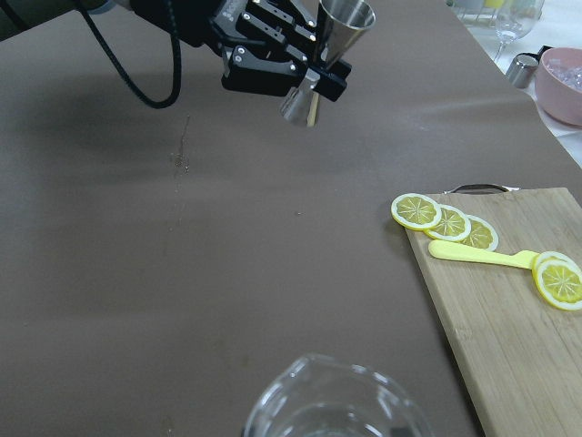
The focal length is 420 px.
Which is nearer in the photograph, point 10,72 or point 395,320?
point 395,320

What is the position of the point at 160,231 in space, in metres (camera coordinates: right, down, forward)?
(-0.150, 0.017, 0.481)

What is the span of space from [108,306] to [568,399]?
17.35 inches

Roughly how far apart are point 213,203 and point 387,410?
29.7 centimetres

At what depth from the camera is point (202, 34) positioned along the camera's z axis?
37.4cm

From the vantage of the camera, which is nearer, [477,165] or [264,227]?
[264,227]

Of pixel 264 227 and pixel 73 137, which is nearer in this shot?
pixel 264 227

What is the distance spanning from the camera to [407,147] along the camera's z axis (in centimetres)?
61.6

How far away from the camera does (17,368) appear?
0.37 m

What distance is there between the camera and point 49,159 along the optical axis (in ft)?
1.76

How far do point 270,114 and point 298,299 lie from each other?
0.32 m

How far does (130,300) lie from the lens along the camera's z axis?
42.2 cm

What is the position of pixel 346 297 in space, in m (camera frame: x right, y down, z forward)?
(0.058, 0.085, 0.447)

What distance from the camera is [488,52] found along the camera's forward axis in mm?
1025

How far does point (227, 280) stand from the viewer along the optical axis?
447mm

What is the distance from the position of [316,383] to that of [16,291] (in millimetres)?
308

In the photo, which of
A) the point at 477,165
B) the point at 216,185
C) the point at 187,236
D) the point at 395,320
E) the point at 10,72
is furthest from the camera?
the point at 10,72

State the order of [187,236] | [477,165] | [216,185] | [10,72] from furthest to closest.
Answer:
1. [10,72]
2. [477,165]
3. [216,185]
4. [187,236]

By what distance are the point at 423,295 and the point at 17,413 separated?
394 mm

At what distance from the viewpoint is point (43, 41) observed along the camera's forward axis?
711mm

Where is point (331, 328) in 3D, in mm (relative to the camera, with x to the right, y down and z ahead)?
(40, 111, 422)

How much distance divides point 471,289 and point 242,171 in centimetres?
31.0

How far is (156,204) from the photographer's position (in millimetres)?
506
